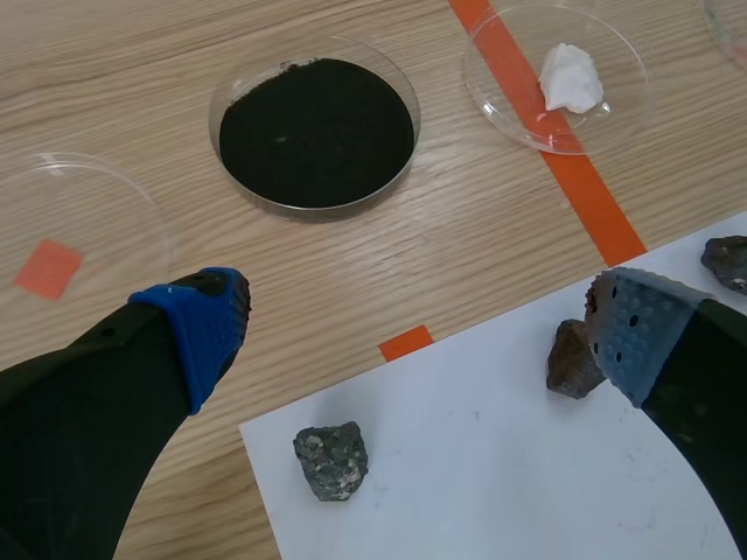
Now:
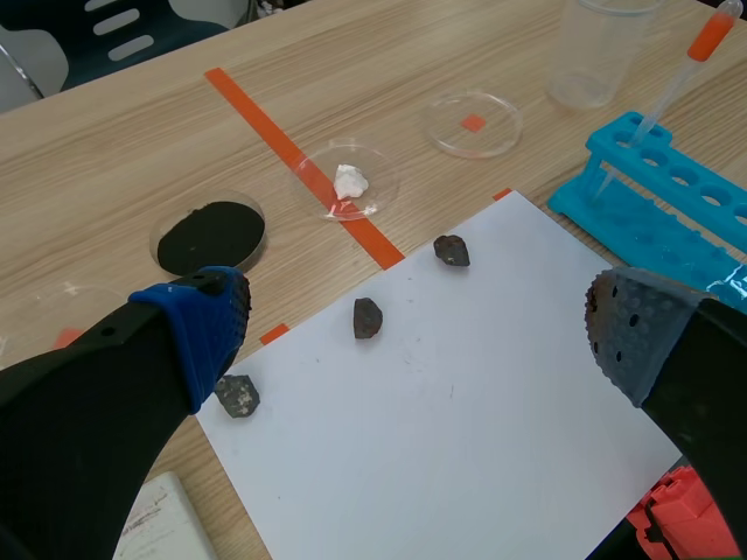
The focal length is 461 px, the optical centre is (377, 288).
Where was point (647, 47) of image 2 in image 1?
out of view
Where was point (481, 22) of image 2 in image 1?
out of view
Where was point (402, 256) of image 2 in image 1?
[642, 246]
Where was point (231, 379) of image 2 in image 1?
[333, 442]
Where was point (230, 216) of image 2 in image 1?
[353, 93]
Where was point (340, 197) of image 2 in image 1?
[550, 106]
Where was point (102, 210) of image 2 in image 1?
[135, 26]
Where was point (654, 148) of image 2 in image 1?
out of view
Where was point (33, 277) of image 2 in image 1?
[3, 124]
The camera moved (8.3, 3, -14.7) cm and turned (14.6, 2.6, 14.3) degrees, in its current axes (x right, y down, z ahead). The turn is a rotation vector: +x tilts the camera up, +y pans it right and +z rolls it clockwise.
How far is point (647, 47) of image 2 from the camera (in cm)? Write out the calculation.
Match in image 1: out of view, so can't triangulate
Depth by eye: about 50.2 cm
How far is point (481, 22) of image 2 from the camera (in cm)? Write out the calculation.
Match in image 1: out of view, so can't triangulate
Depth by eye: about 53.5 cm
